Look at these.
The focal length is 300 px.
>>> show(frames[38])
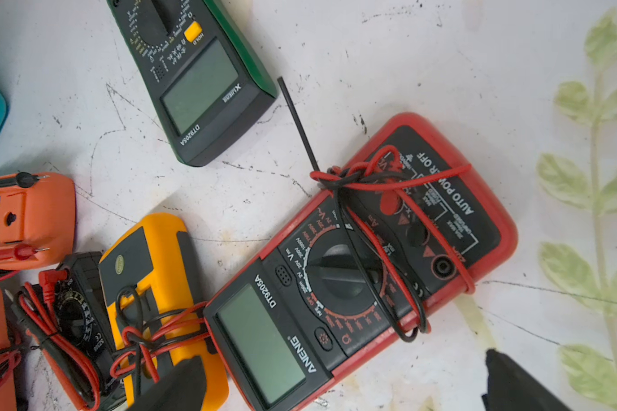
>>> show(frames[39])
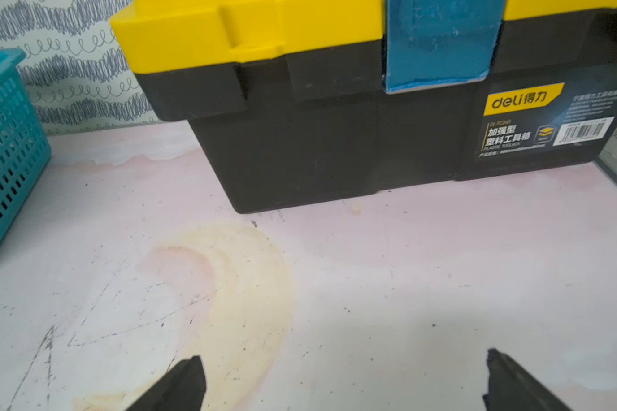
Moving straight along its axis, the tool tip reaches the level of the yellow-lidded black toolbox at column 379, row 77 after 0.13 m.
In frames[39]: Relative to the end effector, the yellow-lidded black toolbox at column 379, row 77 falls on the right.
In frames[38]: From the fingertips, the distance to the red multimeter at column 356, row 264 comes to 0.06 m.
